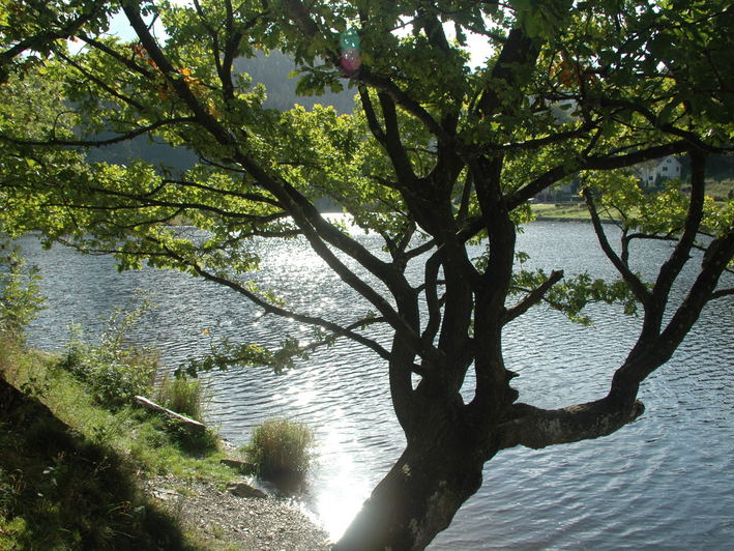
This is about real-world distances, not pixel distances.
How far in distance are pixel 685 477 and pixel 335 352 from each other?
1446 centimetres

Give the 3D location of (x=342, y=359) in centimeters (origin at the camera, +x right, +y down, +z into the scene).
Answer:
(-103, 349, 2529)

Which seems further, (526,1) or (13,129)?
(13,129)

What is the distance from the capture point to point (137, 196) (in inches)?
296

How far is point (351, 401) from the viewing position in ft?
67.8

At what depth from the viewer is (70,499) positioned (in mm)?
7950

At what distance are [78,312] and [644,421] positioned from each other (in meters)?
28.1

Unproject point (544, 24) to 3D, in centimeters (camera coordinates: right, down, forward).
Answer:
(113, -160, 390)

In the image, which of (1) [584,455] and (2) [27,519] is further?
(1) [584,455]

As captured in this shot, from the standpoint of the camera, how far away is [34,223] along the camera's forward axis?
8901 millimetres

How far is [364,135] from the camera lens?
10641mm

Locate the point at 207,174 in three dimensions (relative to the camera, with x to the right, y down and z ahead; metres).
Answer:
(-2.18, -1.38, 8.35)

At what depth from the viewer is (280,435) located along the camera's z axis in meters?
15.4

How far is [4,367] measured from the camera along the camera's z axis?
34.0 feet

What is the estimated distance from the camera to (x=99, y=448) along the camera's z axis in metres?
9.74

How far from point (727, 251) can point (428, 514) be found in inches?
176

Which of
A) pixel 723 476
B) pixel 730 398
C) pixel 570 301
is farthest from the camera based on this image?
pixel 730 398

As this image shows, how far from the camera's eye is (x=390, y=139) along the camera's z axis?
6.82 meters

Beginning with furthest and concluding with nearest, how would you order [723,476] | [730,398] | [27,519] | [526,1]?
[730,398], [723,476], [27,519], [526,1]

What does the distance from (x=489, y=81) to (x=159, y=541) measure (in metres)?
7.47

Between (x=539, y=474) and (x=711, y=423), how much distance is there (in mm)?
6412

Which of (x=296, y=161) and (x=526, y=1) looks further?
(x=296, y=161)

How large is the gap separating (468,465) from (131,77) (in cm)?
591
